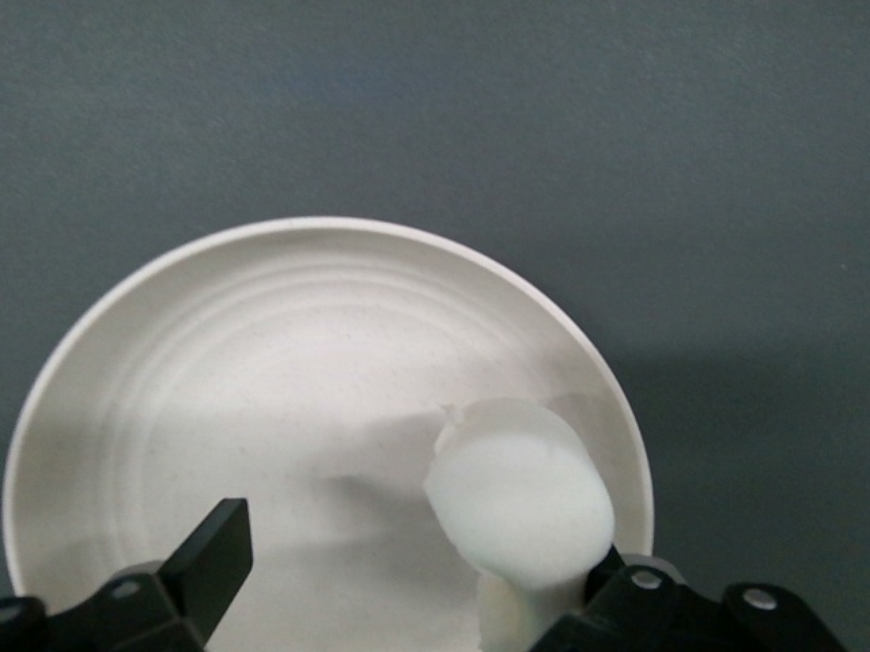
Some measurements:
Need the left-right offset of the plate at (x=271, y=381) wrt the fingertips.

4.7cm to the left

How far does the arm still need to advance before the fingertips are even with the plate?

1.9cm

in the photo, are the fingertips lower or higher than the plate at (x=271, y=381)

lower

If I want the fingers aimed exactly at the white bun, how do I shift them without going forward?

2.9cm to the right and 3.0cm up

